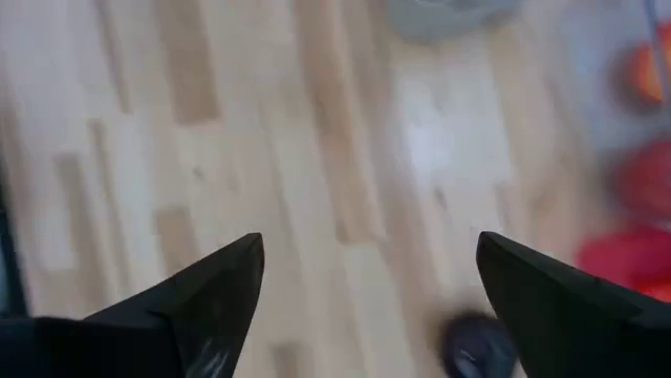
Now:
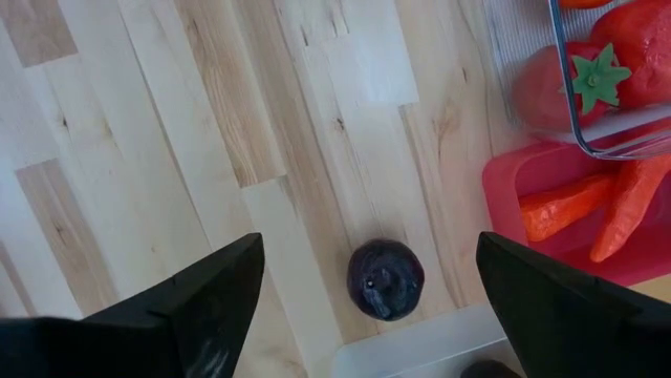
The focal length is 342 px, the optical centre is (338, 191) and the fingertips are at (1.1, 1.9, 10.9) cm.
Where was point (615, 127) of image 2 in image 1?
out of view
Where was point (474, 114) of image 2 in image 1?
[569, 198]
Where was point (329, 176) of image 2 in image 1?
[425, 244]
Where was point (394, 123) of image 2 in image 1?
[490, 199]
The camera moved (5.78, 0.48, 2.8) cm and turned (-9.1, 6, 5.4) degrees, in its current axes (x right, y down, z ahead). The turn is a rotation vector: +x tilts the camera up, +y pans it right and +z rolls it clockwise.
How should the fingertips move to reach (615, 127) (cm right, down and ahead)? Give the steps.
Same point in image 1: out of view, so can't triangulate
Estimated depth ≈ 23.9 cm
Right of the camera ≈ 19.7 cm
Down from the camera ≈ -4.5 cm
Offset = (right, down, depth) − fingertips = (19.7, -4.5, 23.9) − (1.1, 1.9, 10.9) = (18.6, -6.4, 13.0) cm
Between the fingers? no
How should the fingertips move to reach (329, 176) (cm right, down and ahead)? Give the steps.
Same point in image 1: (425, 244)
Lens distortion: small
Without the rotation = (425, 244) rotated by (9.1, -6, -5.4) degrees = (389, 182)
Shift in x = 389 − 329 = 60 px
Pixels from centre = 389 − 338 = 51 px
Depth = (focal length × move right − pixels from centre × move ahead) / shift = (342 × 5.78 − 51 × 2.8) / 60 = (1976.76 − 142.8) / 60 = 1833.96 / 60 = 30.6 cm
Right of the camera = (x − centre x) × depth / focal length = (329 − 338) × 30.6 / 342 = -0.8 cm
Down from the camera = (y − centre y) × depth / focal length = (176 − 191) × 30.6 / 342 = -1.3 cm
Offset = (right, down, depth) − fingertips = (-0.8, -1.3, 30.6) − (1.1, 1.9, 10.9) = (-1.9, -3.2, 19.7) cm
Between the fingers? no
